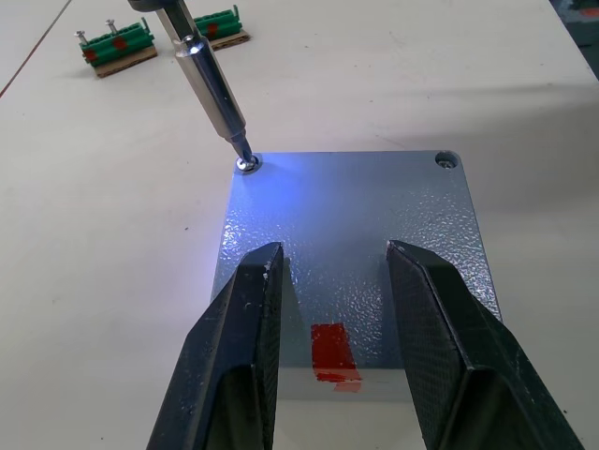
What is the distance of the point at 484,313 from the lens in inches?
2.59

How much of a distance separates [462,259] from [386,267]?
0.82 inches

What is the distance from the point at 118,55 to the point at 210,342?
0.259 metres

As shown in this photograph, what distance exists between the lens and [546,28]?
0.263 metres

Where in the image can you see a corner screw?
(248, 166)

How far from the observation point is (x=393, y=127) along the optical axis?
0.696 ft

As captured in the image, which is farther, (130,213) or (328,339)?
(130,213)

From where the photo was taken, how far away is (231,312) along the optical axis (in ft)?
0.219

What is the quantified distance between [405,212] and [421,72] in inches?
6.58

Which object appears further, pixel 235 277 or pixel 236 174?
pixel 236 174

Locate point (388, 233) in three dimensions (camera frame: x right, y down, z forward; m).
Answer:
(0.025, 0.003, 0.106)

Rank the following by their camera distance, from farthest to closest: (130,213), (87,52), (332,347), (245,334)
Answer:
(87,52)
(130,213)
(332,347)
(245,334)

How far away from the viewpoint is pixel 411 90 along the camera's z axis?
0.751ft

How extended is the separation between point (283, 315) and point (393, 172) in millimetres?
57

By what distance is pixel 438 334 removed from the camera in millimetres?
65

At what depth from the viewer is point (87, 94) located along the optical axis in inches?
9.73

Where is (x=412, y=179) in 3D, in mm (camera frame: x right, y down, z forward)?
(35, -14, 115)

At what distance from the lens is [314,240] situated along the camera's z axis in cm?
10.6
